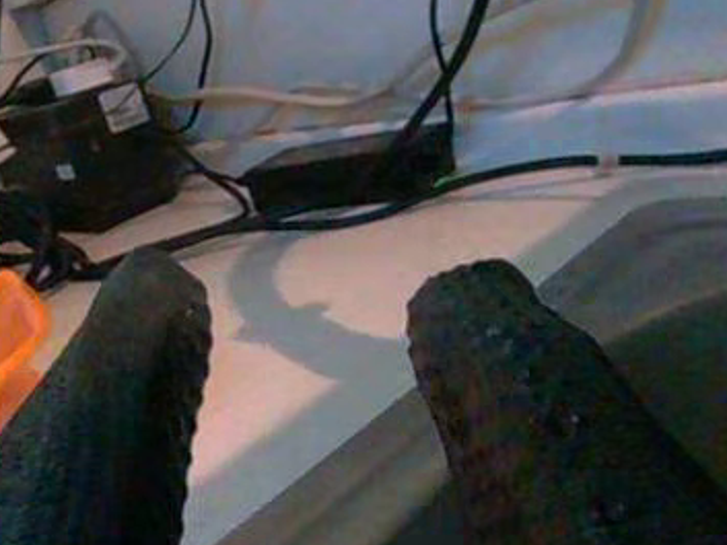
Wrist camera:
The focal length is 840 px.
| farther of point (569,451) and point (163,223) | point (163,223) |
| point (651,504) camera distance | 6.6 cm |
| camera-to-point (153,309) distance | 8.7 cm |
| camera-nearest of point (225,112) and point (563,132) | point (563,132) |
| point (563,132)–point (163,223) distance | 30.0 cm |
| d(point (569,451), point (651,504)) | 0.7 cm |
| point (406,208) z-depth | 48.4 cm |
